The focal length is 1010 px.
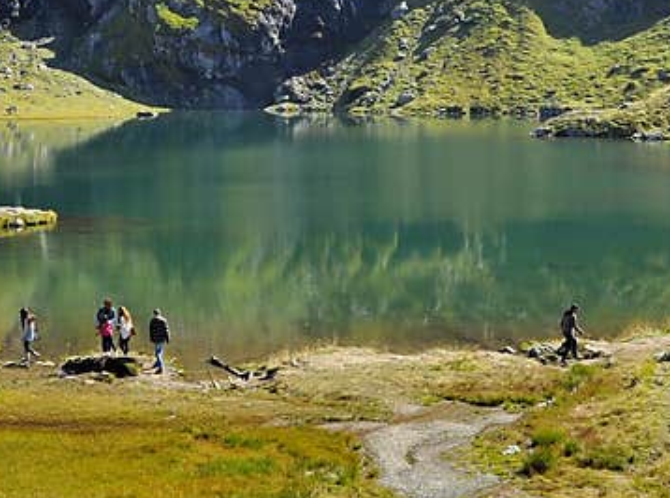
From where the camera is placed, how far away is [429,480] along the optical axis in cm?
2712

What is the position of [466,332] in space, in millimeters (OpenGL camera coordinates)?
(7021, -4410, -56053)

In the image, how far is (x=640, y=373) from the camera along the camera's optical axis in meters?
38.9

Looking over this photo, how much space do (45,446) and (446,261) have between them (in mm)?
48321

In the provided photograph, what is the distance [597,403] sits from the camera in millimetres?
34346

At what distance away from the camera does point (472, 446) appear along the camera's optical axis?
100 ft

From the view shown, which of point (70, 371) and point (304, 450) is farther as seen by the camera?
point (70, 371)

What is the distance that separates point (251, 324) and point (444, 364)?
13835 millimetres

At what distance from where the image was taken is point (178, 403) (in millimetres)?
38998

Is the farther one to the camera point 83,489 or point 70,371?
point 70,371

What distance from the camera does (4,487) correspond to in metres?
23.1

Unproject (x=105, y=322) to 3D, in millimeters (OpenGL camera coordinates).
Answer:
(-10844, -3476, -47511)

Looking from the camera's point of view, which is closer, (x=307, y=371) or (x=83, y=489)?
(x=83, y=489)

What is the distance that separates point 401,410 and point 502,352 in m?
14.2

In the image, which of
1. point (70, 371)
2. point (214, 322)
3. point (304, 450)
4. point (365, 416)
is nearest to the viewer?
point (304, 450)

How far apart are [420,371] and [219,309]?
18233 millimetres

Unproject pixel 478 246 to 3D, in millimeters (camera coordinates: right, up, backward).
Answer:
(10824, 309, -78726)

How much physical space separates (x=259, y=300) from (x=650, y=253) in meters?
30.3

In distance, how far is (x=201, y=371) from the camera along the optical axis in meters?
47.6

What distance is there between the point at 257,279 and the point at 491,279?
15.4 m

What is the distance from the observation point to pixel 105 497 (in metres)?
22.5

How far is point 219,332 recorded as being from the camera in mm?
55156

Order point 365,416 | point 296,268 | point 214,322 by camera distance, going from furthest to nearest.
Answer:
point 296,268 > point 214,322 > point 365,416
